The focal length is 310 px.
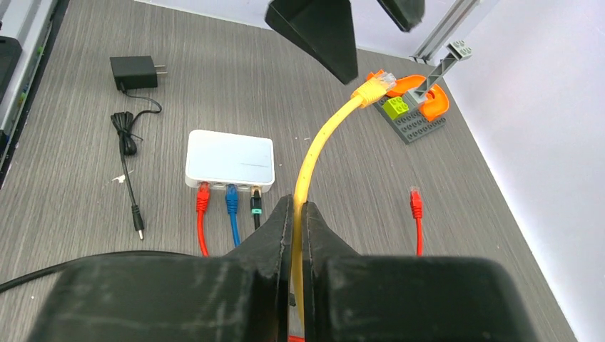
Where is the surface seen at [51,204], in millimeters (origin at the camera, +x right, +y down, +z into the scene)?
(-249, 32, 301)

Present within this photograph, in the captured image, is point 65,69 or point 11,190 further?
point 65,69

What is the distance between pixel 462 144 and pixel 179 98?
506 mm

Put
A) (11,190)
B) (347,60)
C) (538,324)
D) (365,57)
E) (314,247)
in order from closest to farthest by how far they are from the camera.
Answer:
(314,247) → (347,60) → (11,190) → (538,324) → (365,57)

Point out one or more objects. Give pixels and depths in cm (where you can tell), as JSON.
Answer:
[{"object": "white switch", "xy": [230, 158], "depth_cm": 37.2}, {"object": "black power adapter", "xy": [134, 71], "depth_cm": 38.5}, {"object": "loose red plug", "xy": [415, 201], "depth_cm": 45.1}, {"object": "yellow cable", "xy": [314, 153]}]

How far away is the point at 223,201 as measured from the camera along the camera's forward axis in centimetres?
36.5

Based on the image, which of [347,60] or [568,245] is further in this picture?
[568,245]

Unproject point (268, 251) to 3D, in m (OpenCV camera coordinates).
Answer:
(-0.010, 0.022, 0.084)

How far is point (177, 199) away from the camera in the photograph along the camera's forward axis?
34.7 cm

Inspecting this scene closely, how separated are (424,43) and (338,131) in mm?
407

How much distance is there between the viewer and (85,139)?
0.346m

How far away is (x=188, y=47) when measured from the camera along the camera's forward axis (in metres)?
0.472

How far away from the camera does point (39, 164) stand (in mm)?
316

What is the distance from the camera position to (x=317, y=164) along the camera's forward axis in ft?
1.455

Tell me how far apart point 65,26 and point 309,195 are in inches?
15.88

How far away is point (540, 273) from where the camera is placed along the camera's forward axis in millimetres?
485

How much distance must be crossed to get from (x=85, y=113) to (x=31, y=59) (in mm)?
101

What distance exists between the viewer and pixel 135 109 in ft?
1.268
